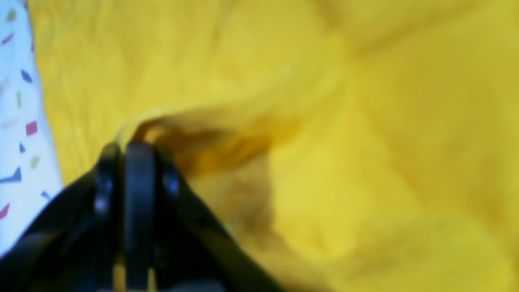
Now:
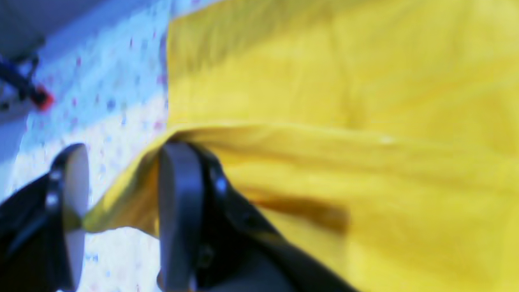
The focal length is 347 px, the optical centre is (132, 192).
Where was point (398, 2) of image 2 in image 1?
out of view
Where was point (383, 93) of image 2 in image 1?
out of view
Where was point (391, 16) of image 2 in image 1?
out of view
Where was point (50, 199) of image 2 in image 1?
on the gripper
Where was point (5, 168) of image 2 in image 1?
out of view
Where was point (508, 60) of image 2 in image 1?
out of view
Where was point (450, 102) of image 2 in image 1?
out of view
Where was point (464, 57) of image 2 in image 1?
out of view
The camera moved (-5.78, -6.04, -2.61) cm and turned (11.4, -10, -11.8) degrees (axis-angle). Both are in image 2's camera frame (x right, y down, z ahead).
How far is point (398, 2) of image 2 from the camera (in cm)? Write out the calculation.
Same point in image 1: out of view, so can't triangulate
Depth by eye ≈ 24.8 cm
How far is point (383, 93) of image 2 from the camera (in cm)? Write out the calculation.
Same point in image 1: out of view, so can't triangulate
Depth by eye ≈ 22.5 cm
